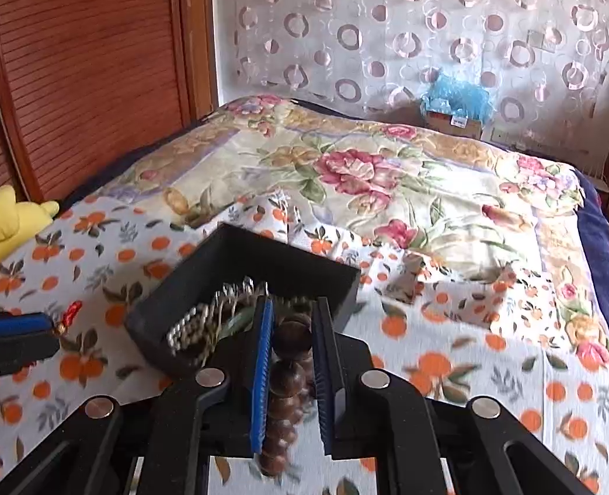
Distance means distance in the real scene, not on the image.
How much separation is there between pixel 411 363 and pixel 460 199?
80.1 cm

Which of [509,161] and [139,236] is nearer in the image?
[139,236]

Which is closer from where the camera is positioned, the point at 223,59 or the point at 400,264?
the point at 400,264

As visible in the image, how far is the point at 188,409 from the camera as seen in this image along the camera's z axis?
69 millimetres

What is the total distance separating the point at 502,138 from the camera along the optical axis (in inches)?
66.14

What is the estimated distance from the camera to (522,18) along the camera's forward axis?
4.215 feet

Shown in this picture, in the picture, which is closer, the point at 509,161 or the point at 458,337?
the point at 458,337

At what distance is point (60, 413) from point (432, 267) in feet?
2.198

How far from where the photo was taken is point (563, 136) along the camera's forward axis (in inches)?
59.74

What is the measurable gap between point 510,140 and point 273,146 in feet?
4.392

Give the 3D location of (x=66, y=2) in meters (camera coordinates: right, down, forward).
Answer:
(-0.628, -0.635, 0.626)

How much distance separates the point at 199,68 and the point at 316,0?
0.848 meters

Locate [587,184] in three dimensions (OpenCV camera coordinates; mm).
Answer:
(1035, -205, 999)

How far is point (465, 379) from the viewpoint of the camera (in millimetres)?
253

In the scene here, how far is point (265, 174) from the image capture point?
40.69 inches

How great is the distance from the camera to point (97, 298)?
30.6 centimetres

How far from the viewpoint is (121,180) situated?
0.869 m
